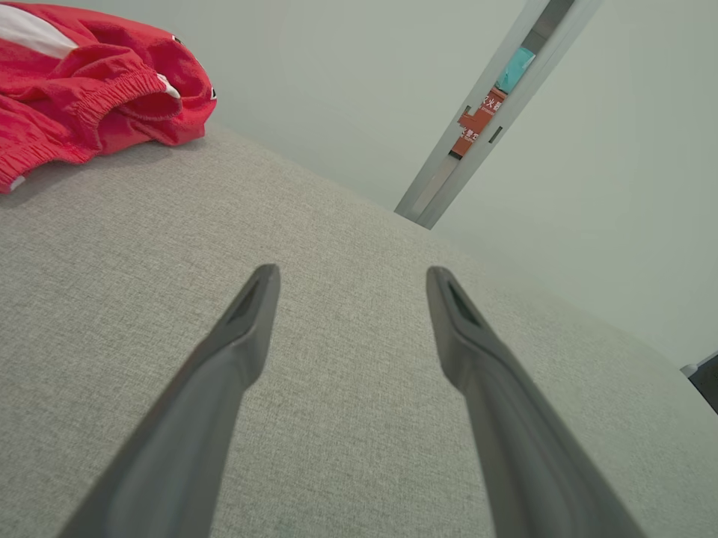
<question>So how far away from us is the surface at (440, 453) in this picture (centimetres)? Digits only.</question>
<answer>23.4</answer>
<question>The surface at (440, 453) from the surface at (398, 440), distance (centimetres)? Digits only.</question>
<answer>3.1</answer>
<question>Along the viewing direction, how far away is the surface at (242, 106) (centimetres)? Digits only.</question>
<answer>68.0</answer>
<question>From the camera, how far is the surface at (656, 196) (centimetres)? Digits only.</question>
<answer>77.9</answer>
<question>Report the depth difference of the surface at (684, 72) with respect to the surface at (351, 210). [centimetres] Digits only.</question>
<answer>22.0</answer>
